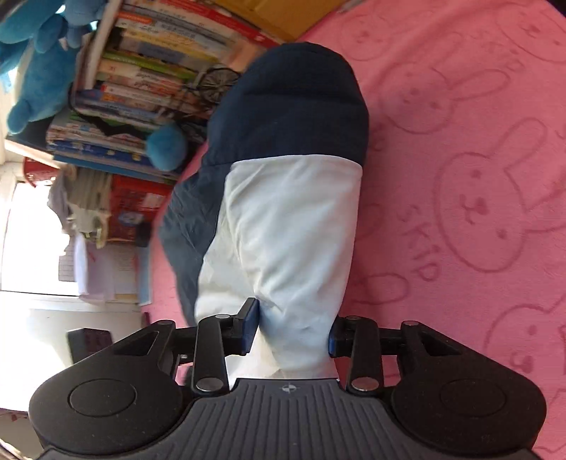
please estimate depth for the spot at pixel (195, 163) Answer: Approx. 0.433 metres
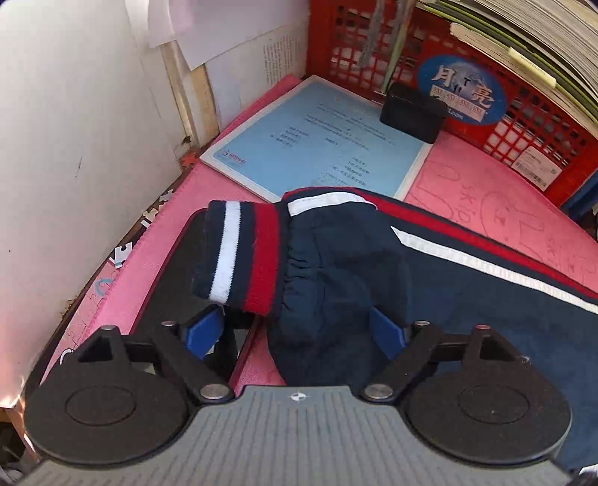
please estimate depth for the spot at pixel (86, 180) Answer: Approx. 0.148 metres
